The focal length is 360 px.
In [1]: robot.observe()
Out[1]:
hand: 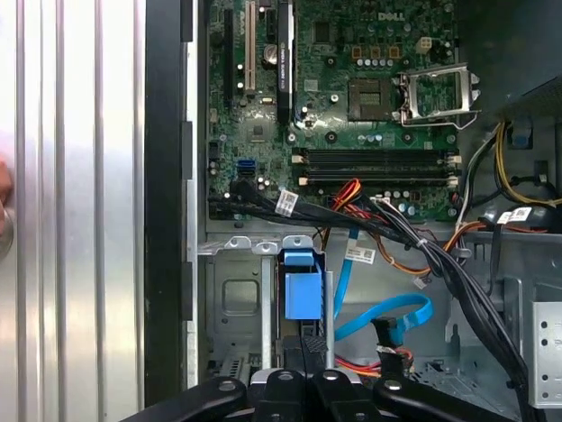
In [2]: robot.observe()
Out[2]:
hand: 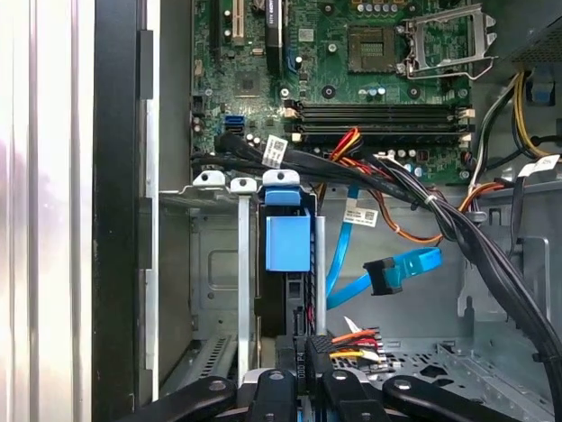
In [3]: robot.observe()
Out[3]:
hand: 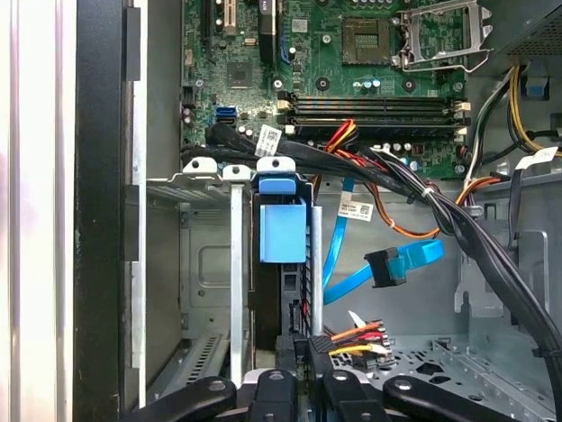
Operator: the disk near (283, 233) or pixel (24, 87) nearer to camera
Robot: It's the disk near (283, 233).
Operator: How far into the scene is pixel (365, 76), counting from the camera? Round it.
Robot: Its depth is about 0.31 m.
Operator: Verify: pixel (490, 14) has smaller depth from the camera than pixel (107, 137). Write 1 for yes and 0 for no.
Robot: 0
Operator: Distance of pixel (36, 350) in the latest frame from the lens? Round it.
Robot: Approximately 0.31 m.
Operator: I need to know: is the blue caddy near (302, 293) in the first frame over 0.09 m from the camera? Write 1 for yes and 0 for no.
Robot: 1
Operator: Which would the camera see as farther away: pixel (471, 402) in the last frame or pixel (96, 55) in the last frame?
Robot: I think pixel (96, 55) in the last frame.
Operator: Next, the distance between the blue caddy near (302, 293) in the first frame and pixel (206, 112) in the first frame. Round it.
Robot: I'd say 0.22 m.
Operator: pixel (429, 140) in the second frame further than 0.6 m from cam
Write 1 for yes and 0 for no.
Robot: 0
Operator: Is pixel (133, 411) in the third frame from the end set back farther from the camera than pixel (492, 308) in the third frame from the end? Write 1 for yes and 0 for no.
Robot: 1
